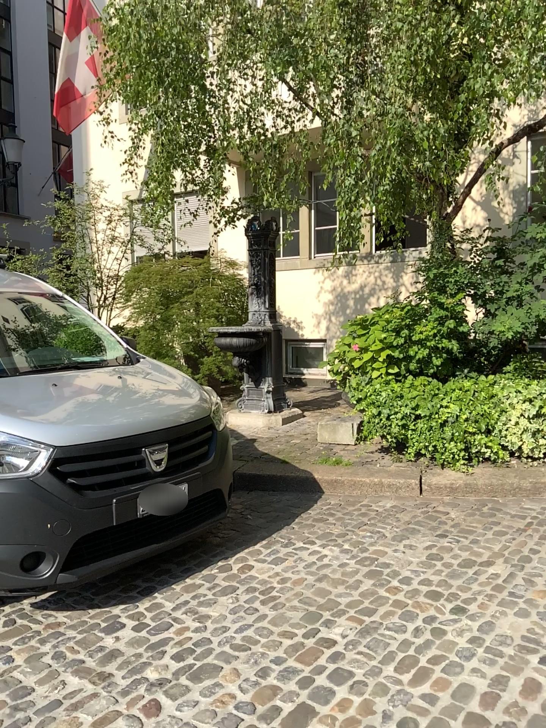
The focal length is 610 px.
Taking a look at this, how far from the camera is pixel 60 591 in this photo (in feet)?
9.52

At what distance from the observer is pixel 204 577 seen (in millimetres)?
3043

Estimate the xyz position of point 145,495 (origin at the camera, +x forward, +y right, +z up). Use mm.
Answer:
(2854, -609, -627)

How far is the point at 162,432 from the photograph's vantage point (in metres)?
2.97

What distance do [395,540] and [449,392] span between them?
1593 millimetres

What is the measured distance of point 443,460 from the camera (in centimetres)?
464

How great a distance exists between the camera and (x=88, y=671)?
7.52 feet

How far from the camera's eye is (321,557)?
324 cm

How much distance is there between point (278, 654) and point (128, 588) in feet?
3.03

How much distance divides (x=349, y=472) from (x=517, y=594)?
2064mm

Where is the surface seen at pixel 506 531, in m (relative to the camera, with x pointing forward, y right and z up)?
(3.45, 1.32, -0.97)

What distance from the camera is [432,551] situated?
10.6 feet

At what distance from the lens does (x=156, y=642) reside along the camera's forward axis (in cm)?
246

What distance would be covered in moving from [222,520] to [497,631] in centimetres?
186

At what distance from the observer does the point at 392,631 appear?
2480mm

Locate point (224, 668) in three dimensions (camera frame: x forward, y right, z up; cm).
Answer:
(227, -19, -115)
